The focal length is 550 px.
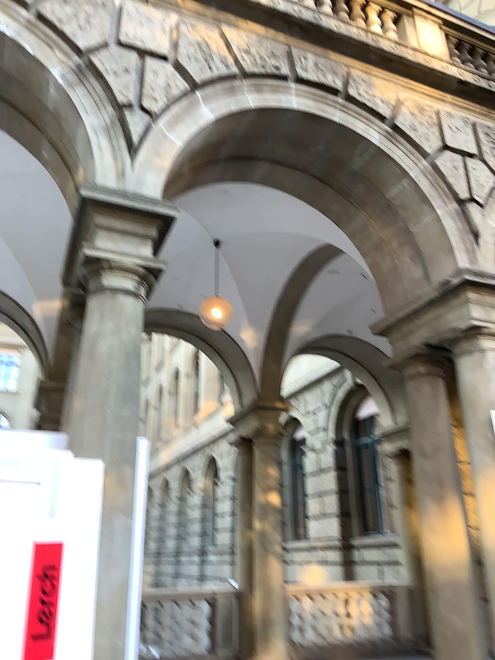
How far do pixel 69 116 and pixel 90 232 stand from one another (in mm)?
1003

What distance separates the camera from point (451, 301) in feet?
15.2

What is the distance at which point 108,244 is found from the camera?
339 cm

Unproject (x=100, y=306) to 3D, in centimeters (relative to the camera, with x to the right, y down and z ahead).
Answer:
(-88, -10, 331)

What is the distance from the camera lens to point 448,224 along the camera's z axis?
4766mm

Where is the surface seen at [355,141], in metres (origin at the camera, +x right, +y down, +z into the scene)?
(0.95, -1.58, 4.78)

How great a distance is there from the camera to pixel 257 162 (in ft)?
15.8

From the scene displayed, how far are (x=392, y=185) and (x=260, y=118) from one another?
1.31 meters

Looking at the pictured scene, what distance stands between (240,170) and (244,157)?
13cm

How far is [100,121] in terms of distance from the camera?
12.4 feet

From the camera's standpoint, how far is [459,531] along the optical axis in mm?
4426

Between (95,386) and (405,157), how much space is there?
131 inches

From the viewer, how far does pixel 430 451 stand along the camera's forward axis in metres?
4.73

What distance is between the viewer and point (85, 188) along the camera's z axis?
3.60 meters

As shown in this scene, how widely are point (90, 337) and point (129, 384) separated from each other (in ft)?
1.29

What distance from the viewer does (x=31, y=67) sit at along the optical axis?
380cm

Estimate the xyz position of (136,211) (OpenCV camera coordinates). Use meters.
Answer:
(-0.70, -0.71, 3.48)

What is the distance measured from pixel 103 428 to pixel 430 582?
10.0ft
